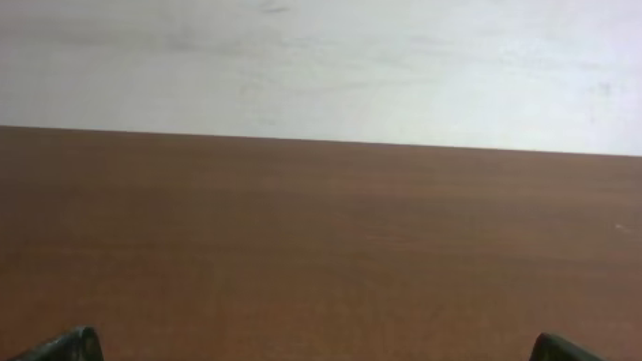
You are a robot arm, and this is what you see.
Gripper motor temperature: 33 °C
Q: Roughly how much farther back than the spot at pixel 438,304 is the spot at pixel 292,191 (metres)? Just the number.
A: 0.150
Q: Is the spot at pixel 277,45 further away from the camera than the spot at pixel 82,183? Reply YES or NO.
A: YES
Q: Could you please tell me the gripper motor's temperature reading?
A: The gripper motor temperature reads 33 °C.
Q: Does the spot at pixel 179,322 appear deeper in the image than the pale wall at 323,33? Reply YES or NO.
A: NO
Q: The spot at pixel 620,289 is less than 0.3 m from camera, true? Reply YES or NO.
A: NO
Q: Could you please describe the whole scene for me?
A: A plain brown surface that looks like wood fills most of the view, with a pale, faintly marked surface beyond it at the top. The dark tips of the gripper show at the bottom left and bottom right corners. Nothing is resting on the brown surface between them.
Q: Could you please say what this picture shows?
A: It shows a bare brown surface in front of a pale background, with two dark gripper tips at the lower corners.
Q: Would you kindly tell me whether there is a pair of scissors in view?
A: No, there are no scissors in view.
